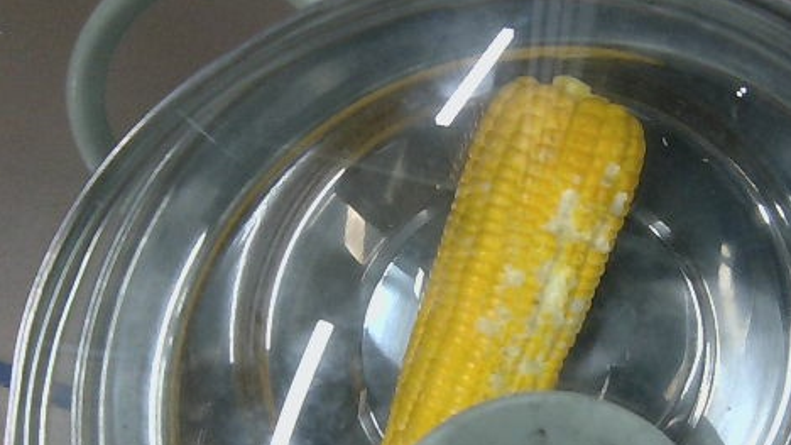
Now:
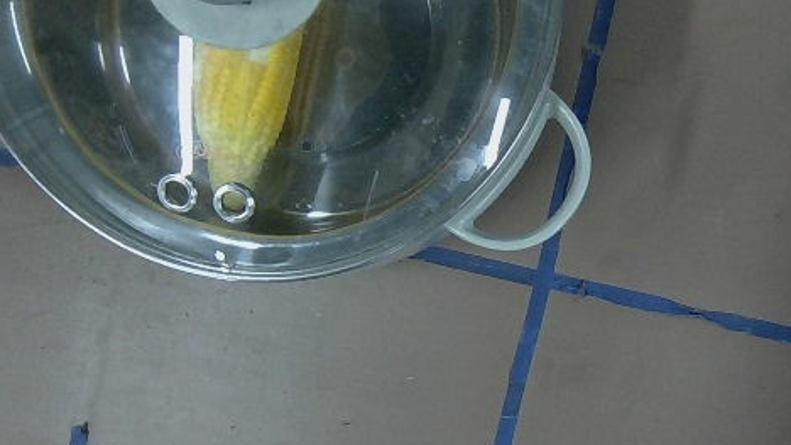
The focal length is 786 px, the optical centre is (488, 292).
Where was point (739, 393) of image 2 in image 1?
out of view
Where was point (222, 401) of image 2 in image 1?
out of view
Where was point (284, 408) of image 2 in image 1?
out of view
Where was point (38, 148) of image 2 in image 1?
out of view
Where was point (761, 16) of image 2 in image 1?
out of view
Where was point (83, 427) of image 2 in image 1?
out of view
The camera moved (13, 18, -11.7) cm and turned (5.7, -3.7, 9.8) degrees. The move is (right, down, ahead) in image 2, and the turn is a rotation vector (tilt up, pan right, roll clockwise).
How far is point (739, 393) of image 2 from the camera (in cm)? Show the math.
In image 1: out of view, so can't triangulate
Depth ≈ 46.1 cm
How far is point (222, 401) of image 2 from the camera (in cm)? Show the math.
In image 1: out of view, so can't triangulate
Depth ≈ 46.1 cm
